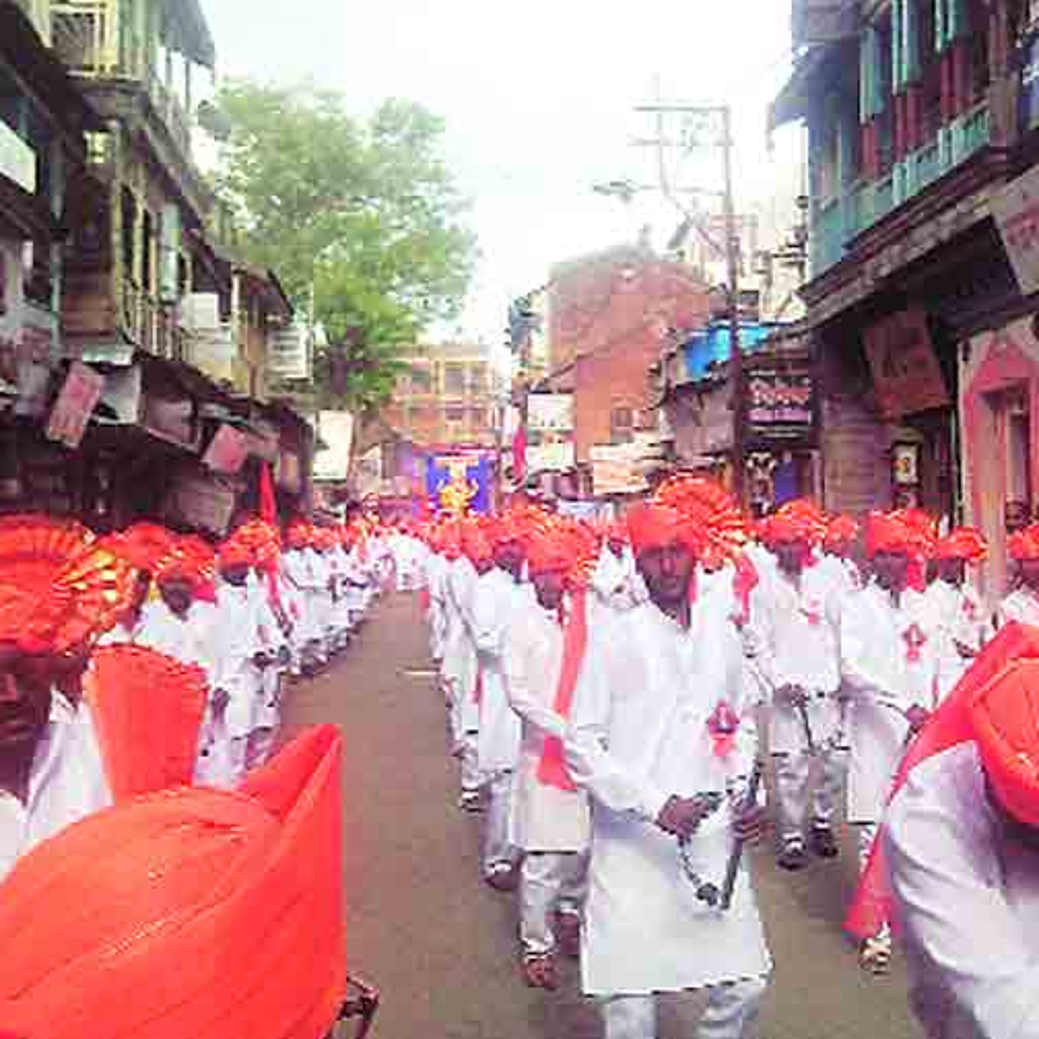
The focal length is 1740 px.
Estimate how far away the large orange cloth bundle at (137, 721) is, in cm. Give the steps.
Opposite edges: (130, 642), (130, 798)
Actual size ~ 36.1 cm
Size in the image = 798 - 642 = 156 px
Depth = focal length * actual size / size in the image = 1740 * 36.1 / 156 = 402.7 cm
